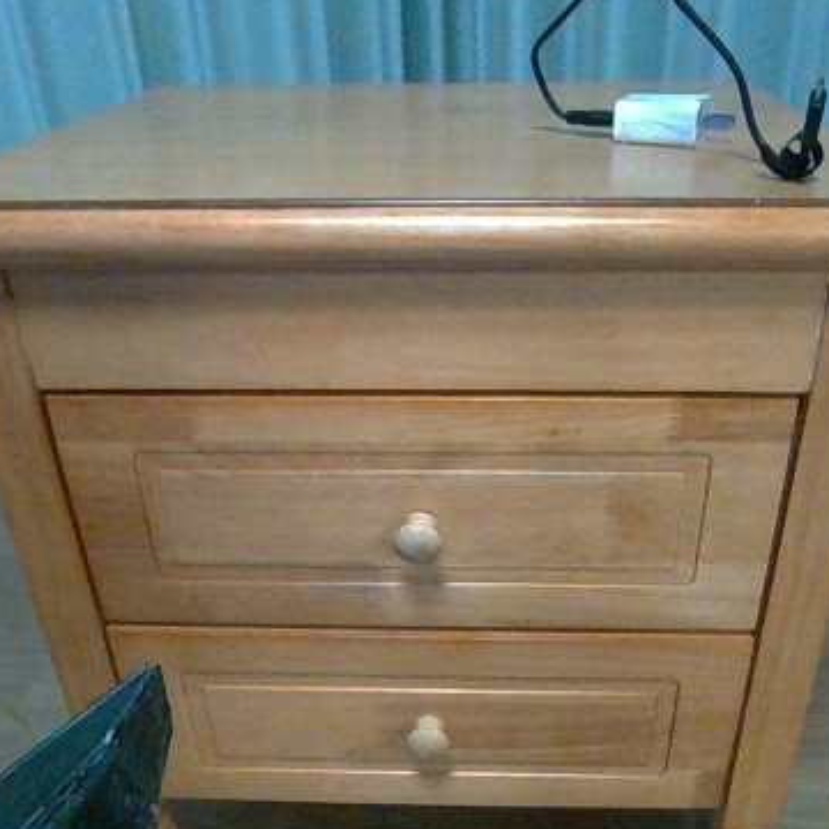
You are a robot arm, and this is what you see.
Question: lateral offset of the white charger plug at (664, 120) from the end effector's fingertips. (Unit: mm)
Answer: right 98 mm

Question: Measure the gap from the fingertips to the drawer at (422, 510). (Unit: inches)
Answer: 14.6 in

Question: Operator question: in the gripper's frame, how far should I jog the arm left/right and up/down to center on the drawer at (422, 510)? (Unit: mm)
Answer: left 27 mm / down 178 mm

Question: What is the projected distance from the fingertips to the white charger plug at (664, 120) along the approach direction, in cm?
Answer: 42.8 cm

